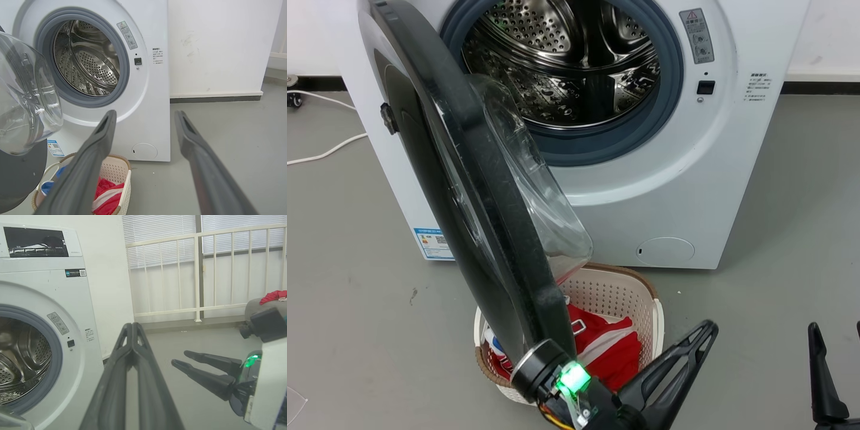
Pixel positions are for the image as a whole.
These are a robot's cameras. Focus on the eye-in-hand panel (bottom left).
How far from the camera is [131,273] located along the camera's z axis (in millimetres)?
1735

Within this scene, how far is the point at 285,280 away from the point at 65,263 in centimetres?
205.5

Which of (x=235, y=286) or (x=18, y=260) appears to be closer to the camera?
(x=18, y=260)

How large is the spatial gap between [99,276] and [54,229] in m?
0.721

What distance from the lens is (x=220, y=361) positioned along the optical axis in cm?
24.4

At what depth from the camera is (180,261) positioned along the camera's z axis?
1.616 metres

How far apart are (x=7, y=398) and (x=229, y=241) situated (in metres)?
1.978

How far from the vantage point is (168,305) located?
6.043ft

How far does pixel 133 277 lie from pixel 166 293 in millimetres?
442

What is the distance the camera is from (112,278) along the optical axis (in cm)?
117.9

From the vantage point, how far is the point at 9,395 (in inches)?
16.01

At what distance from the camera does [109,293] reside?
1.184 metres

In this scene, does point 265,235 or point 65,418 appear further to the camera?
point 265,235

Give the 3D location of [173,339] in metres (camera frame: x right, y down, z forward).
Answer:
(0.312, 0.177, 1.558)

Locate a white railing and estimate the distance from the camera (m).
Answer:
[213, 274], 1.623 m

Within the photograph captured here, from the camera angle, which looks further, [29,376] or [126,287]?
[126,287]

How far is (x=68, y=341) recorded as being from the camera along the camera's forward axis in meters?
0.487

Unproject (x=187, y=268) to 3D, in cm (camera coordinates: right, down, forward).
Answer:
(47.8, -59.5, 162.3)
